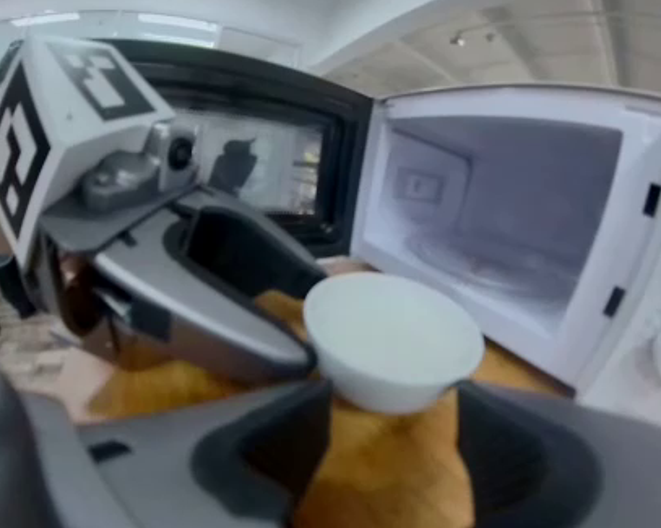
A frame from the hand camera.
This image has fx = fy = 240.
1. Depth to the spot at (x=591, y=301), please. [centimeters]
The estimated depth of the spot at (x=591, y=301) from the camera is 11.5 centimeters.
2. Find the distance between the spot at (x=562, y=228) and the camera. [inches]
The z-distance from the camera to the spot at (x=562, y=228) is 11.7 inches.
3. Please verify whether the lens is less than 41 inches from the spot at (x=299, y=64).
nope
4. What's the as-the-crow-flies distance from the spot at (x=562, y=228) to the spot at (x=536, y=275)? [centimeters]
A straight line from the spot at (x=562, y=228) to the spot at (x=536, y=275) would be 12.0 centimeters long.
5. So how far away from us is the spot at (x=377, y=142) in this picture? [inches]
From the viewpoint of this photo, the spot at (x=377, y=142) is 12.3 inches away.
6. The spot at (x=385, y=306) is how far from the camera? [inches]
In camera coordinates, the spot at (x=385, y=306) has a depth of 5.2 inches.
